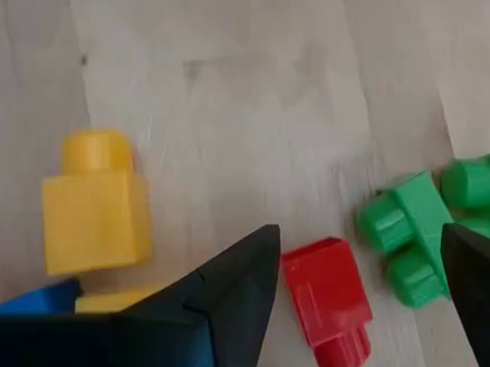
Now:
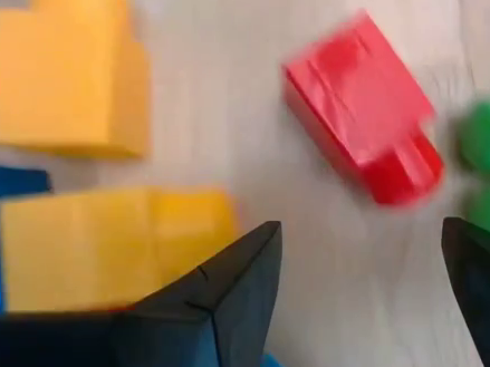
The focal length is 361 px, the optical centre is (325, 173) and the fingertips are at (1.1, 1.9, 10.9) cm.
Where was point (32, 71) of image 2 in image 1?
[76, 220]
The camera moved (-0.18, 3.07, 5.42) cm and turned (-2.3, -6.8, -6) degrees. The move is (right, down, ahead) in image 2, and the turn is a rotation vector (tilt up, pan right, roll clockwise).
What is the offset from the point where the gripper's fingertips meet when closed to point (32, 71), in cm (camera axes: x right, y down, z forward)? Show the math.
Same point in image 1: (76, 220)
Lens distortion: small
Corrected for the turn = (76, 220) rotated by (2.3, 6.8, 6) degrees = (133, 180)
Shift in y = 180 - 71 = 109 px
Pixels from centre = 180 - 173 = 7 px
Depth = (focal length * move down - pixels from centre * move ahead) / shift = (361 * 3.07 - 7 * 5.42) / 109 = (1108.27 - 37.94) / 109 = 1070.33 / 109 = 9.8 cm
Right of the camera = (x - centre x) * depth / focal length = (32 - 325) * 9.8 / 361 = -8.0 cm
Down from the camera = (y - centre y) * depth / focal length = (71 - 173) * 9.8 / 361 = -2.8 cm
From the fingertips = (right, down, depth) - fingertips = (-8.0, -2.8, 9.8) - (1.1, 1.9, 10.9) = (-9.1, -4.7, -1.1) cm
Would the fingertips close on that exact spot? no
